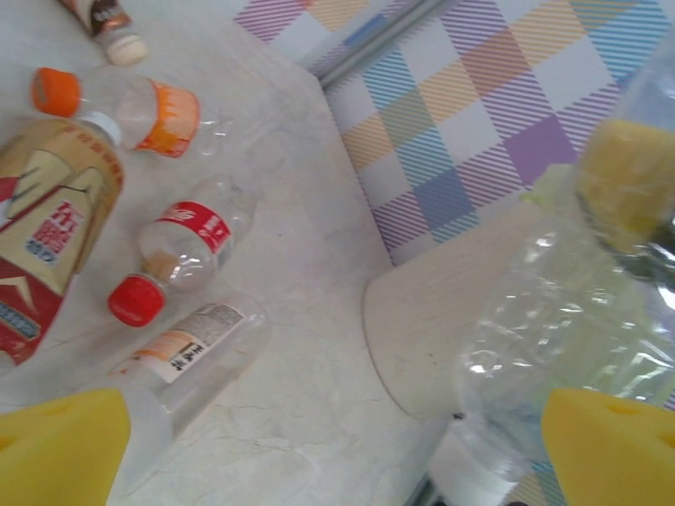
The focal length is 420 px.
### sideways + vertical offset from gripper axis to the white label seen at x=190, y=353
left 8.7 cm, down 9.3 cm

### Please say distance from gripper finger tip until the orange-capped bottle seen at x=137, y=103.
roughly 30.1 cm

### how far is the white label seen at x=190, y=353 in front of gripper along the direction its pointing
roughly 13.2 cm

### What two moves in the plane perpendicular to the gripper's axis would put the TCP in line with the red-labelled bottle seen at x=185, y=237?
left 10.2 cm, down 4.3 cm

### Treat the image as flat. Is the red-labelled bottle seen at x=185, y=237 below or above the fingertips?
above

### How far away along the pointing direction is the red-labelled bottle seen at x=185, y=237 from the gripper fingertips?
roughly 19.6 cm

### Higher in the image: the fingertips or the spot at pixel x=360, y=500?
the fingertips

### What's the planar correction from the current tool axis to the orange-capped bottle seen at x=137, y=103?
left 14.6 cm, up 3.9 cm

